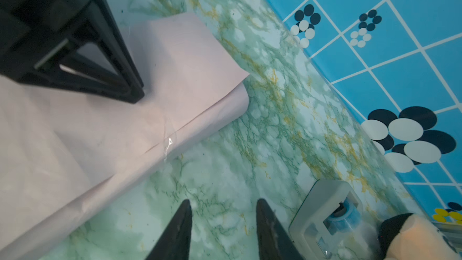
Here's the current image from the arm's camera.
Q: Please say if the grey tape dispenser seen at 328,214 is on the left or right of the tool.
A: Right.
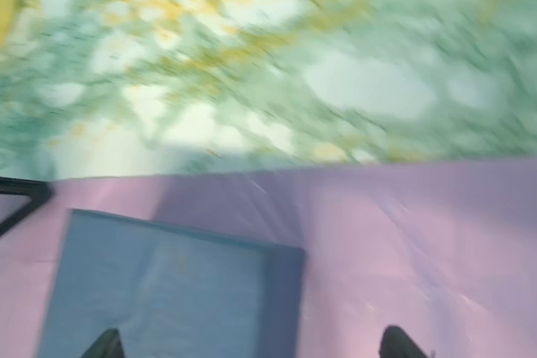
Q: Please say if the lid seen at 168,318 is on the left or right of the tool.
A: Left.
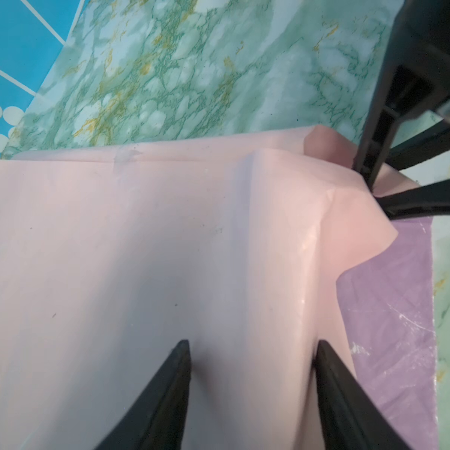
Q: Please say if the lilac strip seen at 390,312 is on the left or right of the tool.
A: Right.
